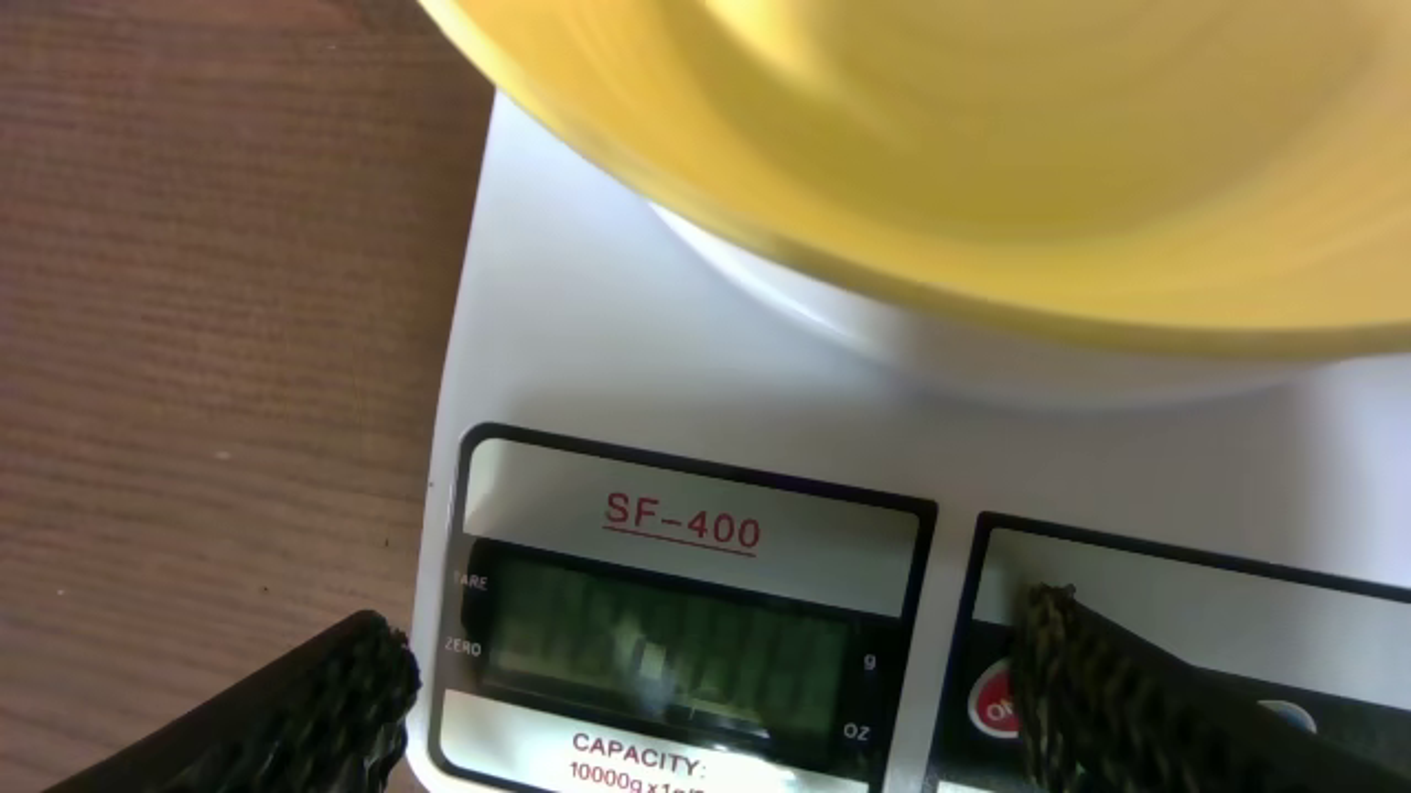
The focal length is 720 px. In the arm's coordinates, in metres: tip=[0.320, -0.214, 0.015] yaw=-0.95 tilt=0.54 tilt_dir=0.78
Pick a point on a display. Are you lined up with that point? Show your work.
Display: at (662, 639)
Spot straight below the gripper: (709, 638)
Offset right in the image: about -0.007 m
Offset up in the image: about -0.001 m
Image right, in the arm's axes = (cos(yaw), sin(yaw)) = (cos(-0.95), sin(-0.95)) = (0.582, -0.813)
Image up, in the arm's axes = (-sin(yaw), cos(yaw)) = (0.813, 0.582)
Move = offset right * image right + offset up * image up = -0.007 * (0.582, -0.813) + (-0.001) * (0.813, 0.582) = (-0.005, 0.005) m
Goal = tip + move = (0.320, -0.214) + (-0.005, 0.005) = (0.315, -0.209) m
Length of the move = sqrt((-0.005)^2 + 0.005^2) = 0.007 m
Lined up (within 0.02 m)? 0.007 < 0.02, so yes
